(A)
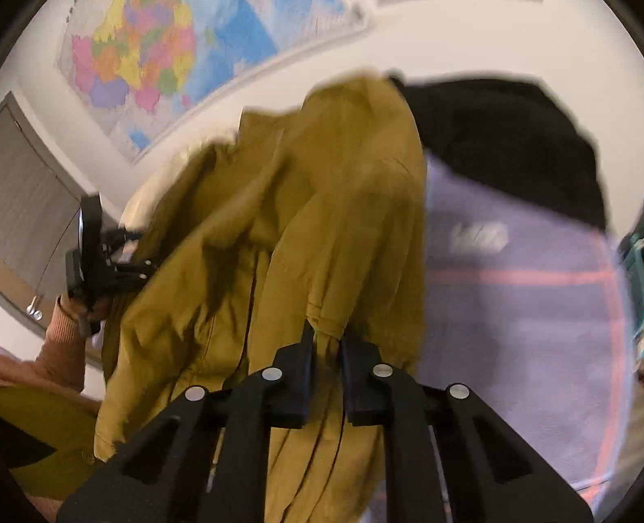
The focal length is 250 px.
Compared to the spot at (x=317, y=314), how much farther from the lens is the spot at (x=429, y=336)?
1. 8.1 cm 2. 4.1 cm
2
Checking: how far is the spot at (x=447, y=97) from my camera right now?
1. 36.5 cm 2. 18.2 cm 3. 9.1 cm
2
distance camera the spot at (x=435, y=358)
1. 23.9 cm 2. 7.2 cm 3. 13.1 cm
3
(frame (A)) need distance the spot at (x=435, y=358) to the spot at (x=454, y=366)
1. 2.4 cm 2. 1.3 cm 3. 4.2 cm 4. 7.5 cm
2
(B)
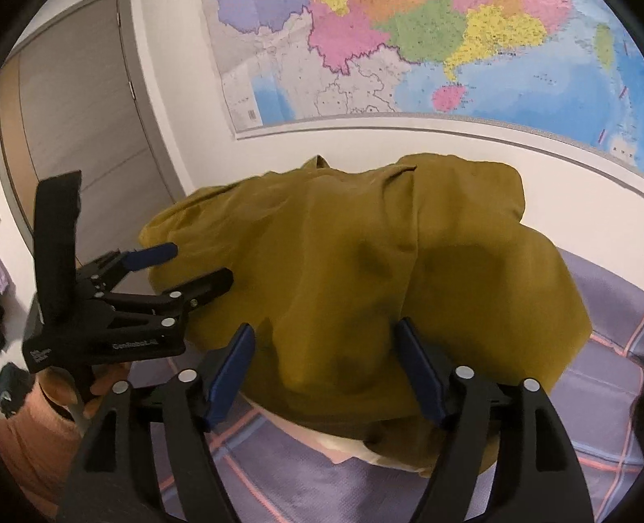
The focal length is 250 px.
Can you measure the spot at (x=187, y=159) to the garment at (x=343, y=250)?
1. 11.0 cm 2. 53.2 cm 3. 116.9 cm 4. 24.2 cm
3
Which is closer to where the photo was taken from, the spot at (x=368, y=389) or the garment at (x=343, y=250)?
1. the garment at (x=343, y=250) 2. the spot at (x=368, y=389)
2
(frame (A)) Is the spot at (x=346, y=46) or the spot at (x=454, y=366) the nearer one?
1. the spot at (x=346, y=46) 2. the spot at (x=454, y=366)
2
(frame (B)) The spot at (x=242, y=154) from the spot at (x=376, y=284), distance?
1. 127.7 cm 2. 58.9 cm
2
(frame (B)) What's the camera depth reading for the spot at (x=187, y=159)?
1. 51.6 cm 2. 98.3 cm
2
